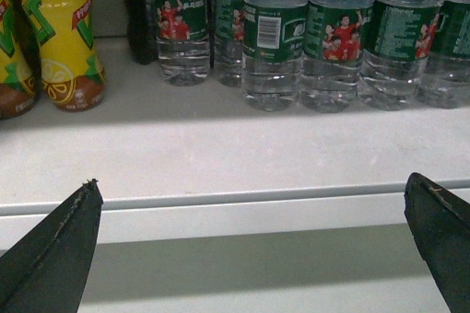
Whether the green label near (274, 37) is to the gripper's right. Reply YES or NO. YES
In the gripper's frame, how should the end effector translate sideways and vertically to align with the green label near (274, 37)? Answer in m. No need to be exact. right 0.05, down 0.05
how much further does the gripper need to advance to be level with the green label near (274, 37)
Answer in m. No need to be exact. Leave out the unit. 0.27
